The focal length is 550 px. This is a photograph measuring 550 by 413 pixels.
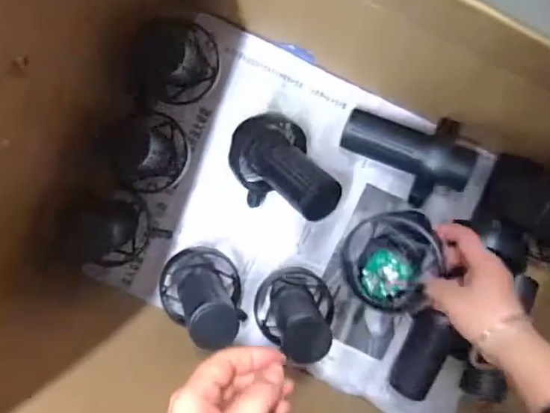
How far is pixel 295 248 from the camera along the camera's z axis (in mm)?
735

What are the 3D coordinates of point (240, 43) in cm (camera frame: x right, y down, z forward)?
(-4.5, -21.2, 71.3)

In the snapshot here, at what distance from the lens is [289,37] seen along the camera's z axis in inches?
28.73

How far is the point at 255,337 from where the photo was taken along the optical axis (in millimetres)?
718

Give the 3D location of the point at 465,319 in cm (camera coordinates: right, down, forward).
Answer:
(15.8, 9.3, 45.3)

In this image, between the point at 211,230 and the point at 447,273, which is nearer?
the point at 447,273

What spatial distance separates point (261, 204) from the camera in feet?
2.43

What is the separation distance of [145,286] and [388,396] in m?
0.36

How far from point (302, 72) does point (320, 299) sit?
0.983ft

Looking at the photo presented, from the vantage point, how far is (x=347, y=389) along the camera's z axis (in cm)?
73.5

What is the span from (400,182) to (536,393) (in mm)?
374

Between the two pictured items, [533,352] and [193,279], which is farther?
[193,279]

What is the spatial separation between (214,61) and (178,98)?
0.06 m

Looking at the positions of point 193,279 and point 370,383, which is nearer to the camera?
point 193,279

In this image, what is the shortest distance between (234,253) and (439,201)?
28.5 centimetres

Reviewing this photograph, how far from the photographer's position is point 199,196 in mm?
730

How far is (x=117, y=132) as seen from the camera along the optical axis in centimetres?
65.0

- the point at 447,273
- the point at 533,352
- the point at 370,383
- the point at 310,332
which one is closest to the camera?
the point at 533,352

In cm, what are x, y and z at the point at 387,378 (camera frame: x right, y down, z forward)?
(15.3, 23.4, 74.2)

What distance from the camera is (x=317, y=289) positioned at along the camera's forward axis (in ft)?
2.37

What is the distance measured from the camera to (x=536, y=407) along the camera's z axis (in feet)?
1.26

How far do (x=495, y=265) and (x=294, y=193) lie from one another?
22.7cm

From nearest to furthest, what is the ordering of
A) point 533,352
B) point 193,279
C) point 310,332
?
point 533,352 → point 310,332 → point 193,279
